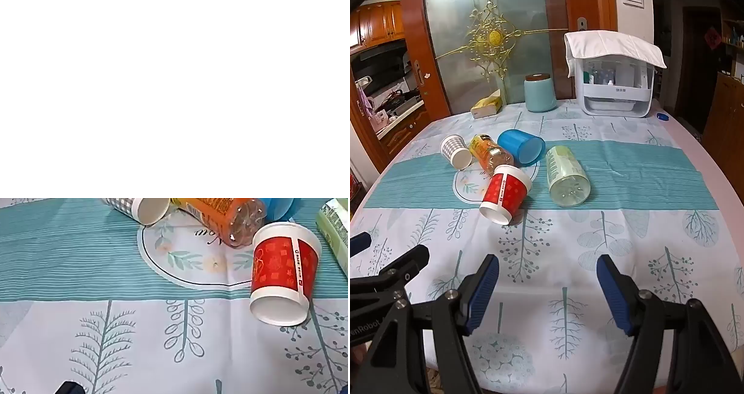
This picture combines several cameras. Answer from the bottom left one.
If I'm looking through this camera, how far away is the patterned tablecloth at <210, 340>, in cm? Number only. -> 27
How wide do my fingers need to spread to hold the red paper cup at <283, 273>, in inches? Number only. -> 2
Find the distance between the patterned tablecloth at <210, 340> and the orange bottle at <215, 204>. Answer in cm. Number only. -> 15
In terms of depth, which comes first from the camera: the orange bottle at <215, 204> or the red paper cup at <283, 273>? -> red paper cup
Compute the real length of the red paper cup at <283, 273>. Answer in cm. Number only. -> 10
